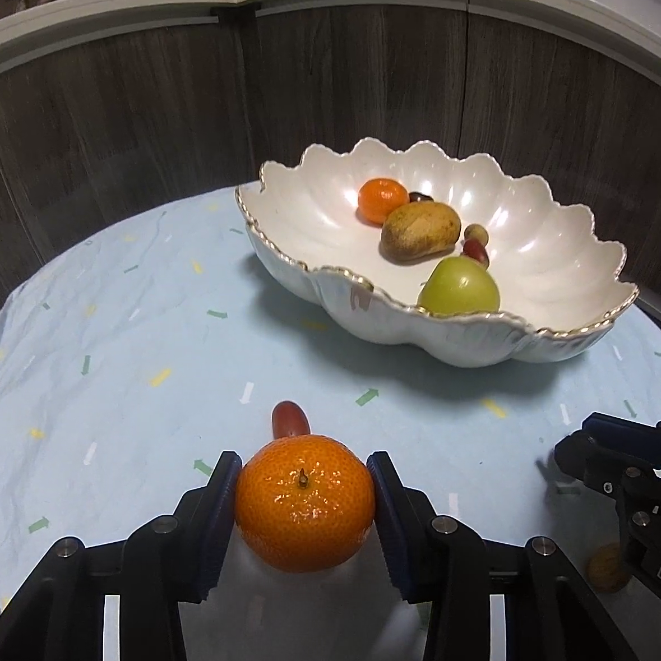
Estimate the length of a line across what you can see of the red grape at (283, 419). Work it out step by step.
Actual size ≈ 1.6 cm
Edges: (271, 421), (305, 416)
Size in pixels = sqrt((305 - 271)^2 + (421 - 416)^2) = 34 px
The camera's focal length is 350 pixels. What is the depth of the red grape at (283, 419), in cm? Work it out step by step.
Distance from the camera = focal length * actual size / size in pixels = 350 * 1.6 / 34 = 16.5 cm
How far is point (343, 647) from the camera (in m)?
0.10
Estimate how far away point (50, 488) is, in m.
0.14
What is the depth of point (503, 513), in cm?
13.1
